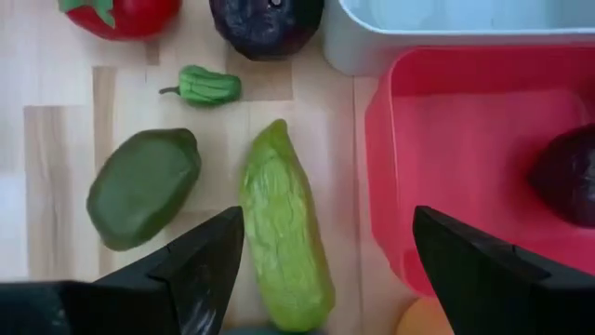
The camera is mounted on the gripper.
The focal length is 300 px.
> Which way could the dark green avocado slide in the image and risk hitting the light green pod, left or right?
right
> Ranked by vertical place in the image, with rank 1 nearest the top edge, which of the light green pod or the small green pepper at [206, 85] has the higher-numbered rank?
the light green pod
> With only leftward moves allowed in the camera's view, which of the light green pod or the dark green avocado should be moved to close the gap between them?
the light green pod
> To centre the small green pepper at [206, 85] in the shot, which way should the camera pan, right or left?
left
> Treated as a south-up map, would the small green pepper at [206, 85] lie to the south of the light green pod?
yes
